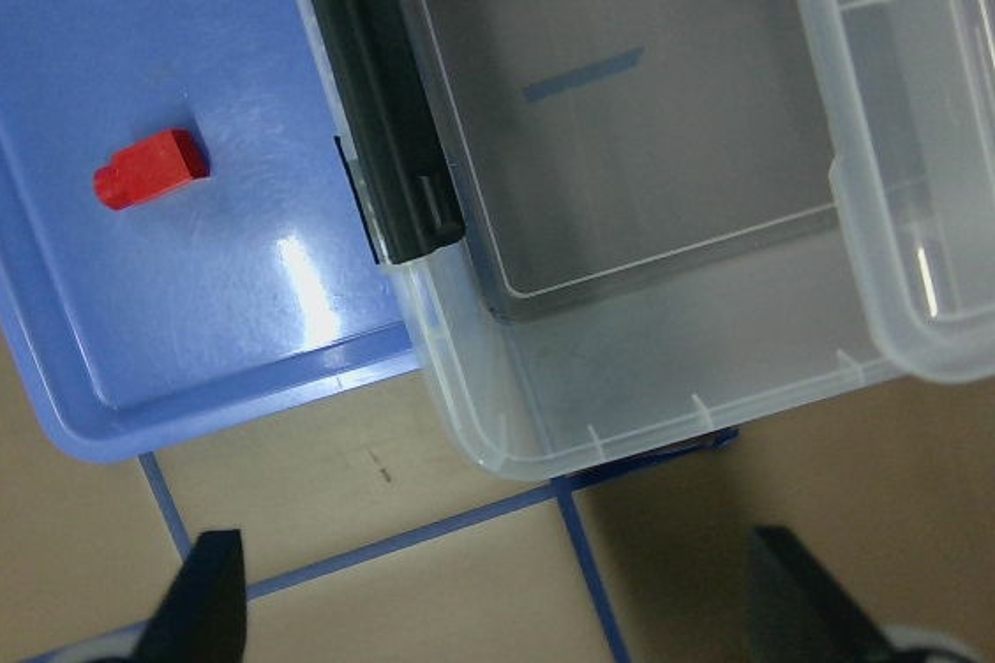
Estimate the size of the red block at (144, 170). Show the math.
Physical size ≈ 6.3 cm
Opposite edges: (95, 191), (199, 147)
Apparent size = √((199 - 95)² + (191 - 147)²) = 113 px
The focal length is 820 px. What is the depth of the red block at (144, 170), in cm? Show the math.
Distance = focal length × physical size / apparent size = 820 × 6.3 / 113 = 45.7 cm
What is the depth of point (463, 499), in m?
0.52
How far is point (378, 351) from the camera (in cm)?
48.1
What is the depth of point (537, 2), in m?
0.46
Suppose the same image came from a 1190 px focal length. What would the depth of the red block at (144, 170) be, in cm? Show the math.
Distance = focal length × physical size / apparent size = 1190 × 6.3 / 113 = 66.3 cm
